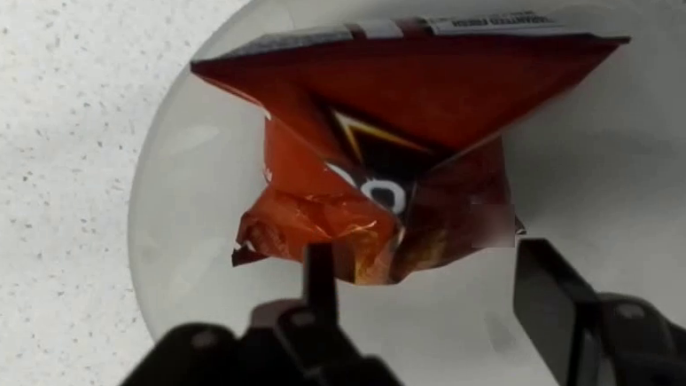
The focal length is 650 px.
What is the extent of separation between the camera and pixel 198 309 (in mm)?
234

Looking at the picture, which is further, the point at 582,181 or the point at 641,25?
the point at 582,181

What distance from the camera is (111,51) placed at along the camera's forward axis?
0.265 m

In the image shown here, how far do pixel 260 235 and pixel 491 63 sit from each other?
0.077m

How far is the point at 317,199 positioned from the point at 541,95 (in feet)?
0.204

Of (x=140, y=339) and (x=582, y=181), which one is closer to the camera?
(x=582, y=181)

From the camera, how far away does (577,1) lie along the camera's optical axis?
195 millimetres

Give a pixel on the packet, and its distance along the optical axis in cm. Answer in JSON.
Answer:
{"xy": [386, 148], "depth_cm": 15.4}

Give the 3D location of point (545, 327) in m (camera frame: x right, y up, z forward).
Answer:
(0.046, -0.031, 0.151)

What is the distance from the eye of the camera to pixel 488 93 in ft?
0.516

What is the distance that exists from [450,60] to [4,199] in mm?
218

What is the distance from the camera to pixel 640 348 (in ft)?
0.376

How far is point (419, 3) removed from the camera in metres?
0.196

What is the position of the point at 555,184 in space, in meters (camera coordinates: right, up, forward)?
(0.073, 0.003, 0.230)

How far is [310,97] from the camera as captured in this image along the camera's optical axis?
0.155 metres

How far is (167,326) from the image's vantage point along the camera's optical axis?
22.7cm

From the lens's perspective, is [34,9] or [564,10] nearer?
[564,10]

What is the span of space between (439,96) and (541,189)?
9.0 centimetres
